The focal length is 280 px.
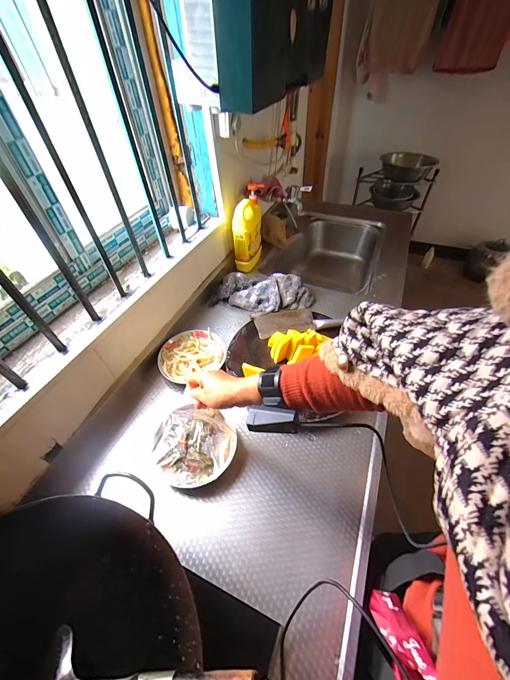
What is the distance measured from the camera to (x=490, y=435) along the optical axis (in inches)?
5.93

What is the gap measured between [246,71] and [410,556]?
819 millimetres

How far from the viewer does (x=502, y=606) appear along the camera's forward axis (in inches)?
4.14

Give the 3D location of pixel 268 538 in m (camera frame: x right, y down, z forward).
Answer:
(0.023, 0.341, 0.482)

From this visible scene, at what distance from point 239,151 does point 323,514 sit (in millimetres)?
914

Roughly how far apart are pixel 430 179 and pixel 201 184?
5.357 feet

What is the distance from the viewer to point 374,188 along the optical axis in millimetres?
1747

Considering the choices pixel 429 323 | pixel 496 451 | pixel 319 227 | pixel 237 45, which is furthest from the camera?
pixel 319 227

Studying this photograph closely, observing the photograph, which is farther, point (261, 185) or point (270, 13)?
point (261, 185)

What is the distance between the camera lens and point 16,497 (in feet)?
1.54

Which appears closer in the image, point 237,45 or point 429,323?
point 429,323

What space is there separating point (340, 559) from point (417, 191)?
2057mm

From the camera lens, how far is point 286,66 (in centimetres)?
64.0

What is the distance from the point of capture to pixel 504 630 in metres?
0.10

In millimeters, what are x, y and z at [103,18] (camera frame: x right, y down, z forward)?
(-329, -698, 608)

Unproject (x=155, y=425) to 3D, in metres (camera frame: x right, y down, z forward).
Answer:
(-0.235, 0.201, 0.659)

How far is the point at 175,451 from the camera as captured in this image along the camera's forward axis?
0.54 m

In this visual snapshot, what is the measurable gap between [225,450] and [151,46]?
0.92 meters

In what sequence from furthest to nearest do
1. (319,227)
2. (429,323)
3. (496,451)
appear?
1. (319,227)
2. (429,323)
3. (496,451)

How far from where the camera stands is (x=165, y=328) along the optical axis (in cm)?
75.5

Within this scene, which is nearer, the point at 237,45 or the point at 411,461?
the point at 411,461

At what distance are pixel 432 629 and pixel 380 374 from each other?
0.28 meters

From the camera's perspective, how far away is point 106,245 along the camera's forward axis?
0.78 meters
